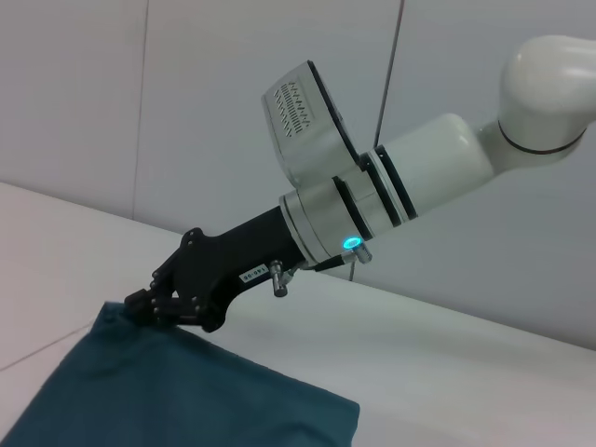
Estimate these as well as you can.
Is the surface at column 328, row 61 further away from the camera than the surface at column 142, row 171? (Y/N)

N

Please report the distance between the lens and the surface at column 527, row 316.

78.2 cm

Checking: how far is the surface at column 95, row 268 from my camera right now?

73.3 cm

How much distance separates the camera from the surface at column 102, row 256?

77.7 cm

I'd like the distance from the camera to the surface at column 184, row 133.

90.6 cm

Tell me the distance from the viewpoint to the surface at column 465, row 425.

51.9 cm

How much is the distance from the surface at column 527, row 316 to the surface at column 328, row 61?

44.8 cm

